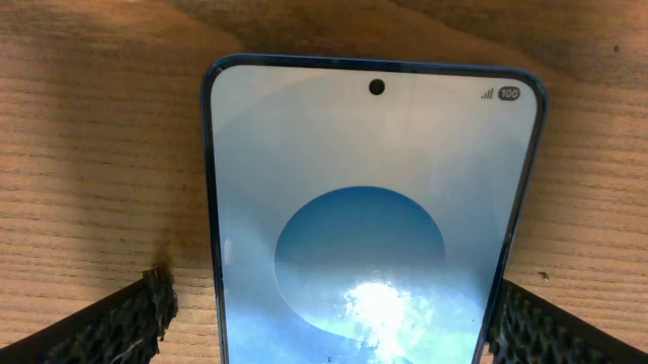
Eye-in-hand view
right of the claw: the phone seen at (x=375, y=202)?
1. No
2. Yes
2
